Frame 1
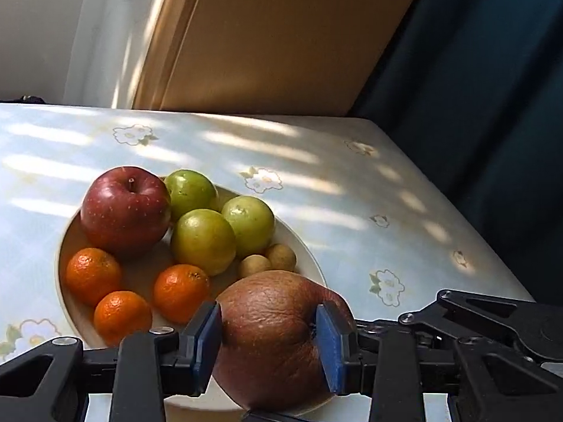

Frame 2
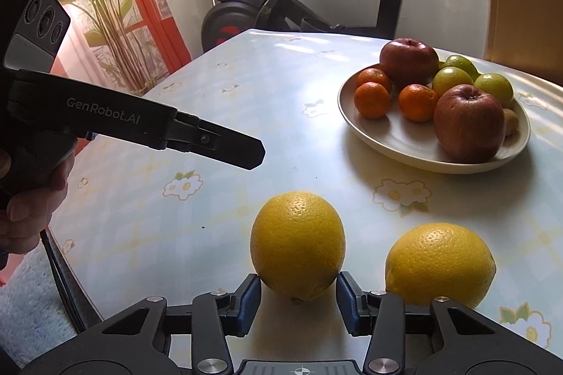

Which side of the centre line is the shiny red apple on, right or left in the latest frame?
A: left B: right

B: right

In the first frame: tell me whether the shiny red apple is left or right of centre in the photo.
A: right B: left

B: left

